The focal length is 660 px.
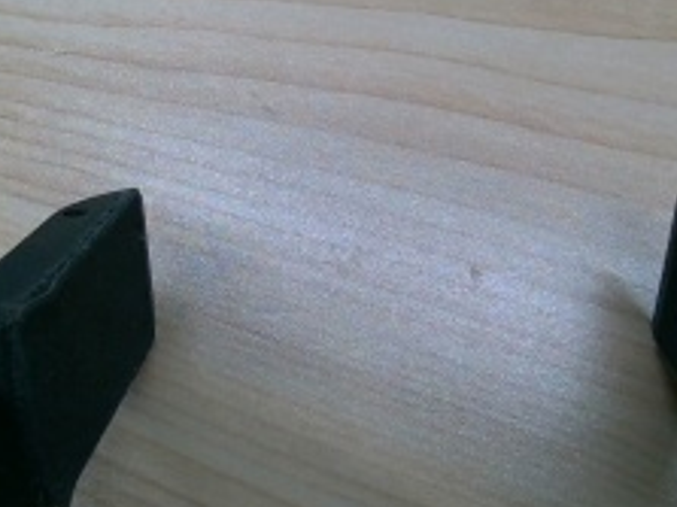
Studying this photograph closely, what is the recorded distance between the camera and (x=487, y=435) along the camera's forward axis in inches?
3.77

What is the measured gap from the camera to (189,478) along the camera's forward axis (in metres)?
0.094

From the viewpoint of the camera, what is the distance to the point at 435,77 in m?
0.121

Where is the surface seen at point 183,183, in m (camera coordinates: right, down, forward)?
(-0.026, -0.012, 0.113)

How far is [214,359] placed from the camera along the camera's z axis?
0.101 m

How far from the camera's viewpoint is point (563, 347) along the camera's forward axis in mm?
101

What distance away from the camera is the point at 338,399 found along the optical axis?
0.322ft

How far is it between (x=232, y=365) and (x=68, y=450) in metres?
0.033

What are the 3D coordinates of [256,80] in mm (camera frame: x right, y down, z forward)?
(-15, -32, 122)

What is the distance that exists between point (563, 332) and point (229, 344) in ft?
0.168

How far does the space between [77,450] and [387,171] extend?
66 mm

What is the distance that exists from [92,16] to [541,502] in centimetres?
11.7

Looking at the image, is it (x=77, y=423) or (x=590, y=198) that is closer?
(x=77, y=423)

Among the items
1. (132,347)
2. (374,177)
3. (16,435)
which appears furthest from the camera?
(374,177)

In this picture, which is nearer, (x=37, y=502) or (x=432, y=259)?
(x=37, y=502)

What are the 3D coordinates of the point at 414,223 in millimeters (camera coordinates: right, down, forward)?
(13, -5, 109)

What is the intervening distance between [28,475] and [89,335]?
1.5 cm

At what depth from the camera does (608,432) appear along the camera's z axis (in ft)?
0.314

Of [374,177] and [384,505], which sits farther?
[374,177]

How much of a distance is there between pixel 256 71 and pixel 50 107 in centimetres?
3.8

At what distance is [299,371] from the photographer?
10.0cm

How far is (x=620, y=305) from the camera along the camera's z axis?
103 millimetres

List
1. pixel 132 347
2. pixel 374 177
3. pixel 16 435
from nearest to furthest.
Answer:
pixel 16 435
pixel 132 347
pixel 374 177
